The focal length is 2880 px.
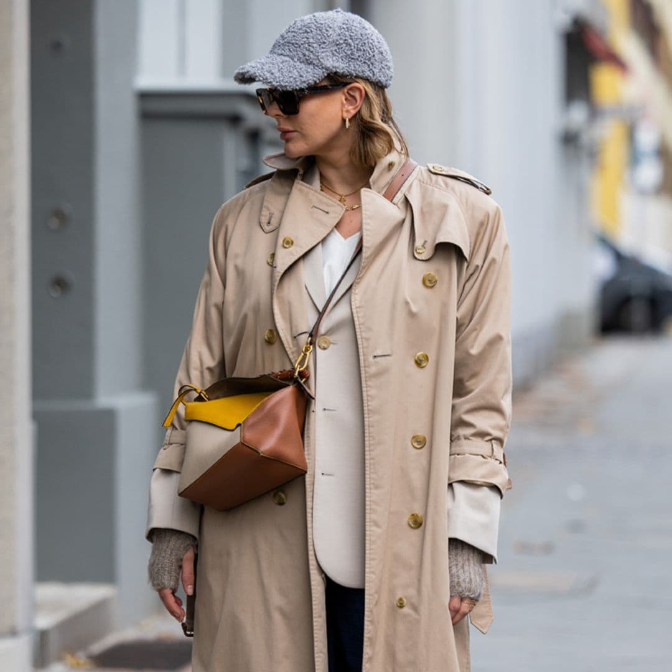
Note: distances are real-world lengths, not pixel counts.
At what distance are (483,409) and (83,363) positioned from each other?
5.85 m

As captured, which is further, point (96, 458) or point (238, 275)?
point (96, 458)

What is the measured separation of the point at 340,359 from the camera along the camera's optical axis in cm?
552

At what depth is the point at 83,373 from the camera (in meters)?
11.3

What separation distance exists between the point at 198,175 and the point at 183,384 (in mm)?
6262

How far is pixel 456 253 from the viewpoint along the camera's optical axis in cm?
556

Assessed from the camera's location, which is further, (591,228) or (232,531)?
(591,228)

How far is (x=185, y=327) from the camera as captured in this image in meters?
12.1

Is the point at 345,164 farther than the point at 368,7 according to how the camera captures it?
No

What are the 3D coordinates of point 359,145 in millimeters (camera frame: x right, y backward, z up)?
(48, -5748, 379)

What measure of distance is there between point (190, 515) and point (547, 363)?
3278cm

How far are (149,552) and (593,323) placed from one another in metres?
40.1

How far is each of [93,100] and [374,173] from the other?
567cm

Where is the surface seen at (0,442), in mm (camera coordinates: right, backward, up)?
(-1079, -9267, -341)

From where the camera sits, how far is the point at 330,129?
567 cm

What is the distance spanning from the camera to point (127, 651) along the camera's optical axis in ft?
35.9

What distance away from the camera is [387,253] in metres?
5.55

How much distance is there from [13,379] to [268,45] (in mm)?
4631

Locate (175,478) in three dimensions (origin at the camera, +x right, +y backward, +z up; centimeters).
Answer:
(-32, -576, -28)

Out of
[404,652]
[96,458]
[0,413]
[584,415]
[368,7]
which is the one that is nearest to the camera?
[404,652]

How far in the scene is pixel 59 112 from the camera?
11342 millimetres

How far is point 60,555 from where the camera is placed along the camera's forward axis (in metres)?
11.3

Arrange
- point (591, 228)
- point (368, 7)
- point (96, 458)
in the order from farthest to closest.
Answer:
1. point (591, 228)
2. point (368, 7)
3. point (96, 458)
